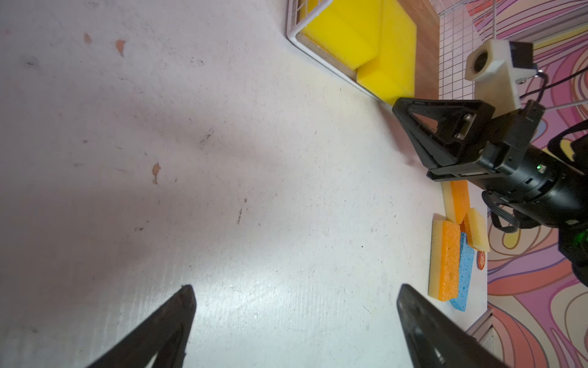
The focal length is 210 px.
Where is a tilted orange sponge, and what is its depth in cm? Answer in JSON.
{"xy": [478, 229], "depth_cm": 40.3}
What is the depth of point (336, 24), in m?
0.16
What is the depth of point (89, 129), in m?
0.10
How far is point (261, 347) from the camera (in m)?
0.15
